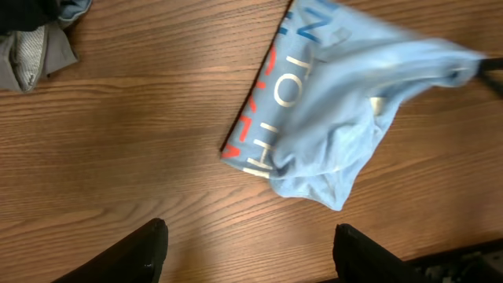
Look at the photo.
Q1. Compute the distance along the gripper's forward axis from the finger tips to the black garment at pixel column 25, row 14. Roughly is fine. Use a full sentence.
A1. To be level with the black garment at pixel column 25, row 14, the gripper must still advance 0.12m.

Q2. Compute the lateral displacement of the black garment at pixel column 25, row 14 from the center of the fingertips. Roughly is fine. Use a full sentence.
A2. The sideways correction needed to align the end effector with the black garment at pixel column 25, row 14 is 0.15m to the left.

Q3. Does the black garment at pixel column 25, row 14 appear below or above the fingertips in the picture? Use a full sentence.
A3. In the picture, the black garment at pixel column 25, row 14 is above the fingertips.

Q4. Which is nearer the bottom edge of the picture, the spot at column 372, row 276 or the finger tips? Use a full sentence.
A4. The spot at column 372, row 276 is nearer the bottom of the picture than the finger tips.

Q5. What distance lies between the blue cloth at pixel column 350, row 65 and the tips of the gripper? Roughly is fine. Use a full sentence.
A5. The blue cloth at pixel column 350, row 65 sits 0.28m from the gripper's fingertips.

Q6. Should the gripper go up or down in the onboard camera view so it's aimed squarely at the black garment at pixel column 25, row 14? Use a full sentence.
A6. Pointing the TCP at the black garment at pixel column 25, row 14 means moving it in the image up.

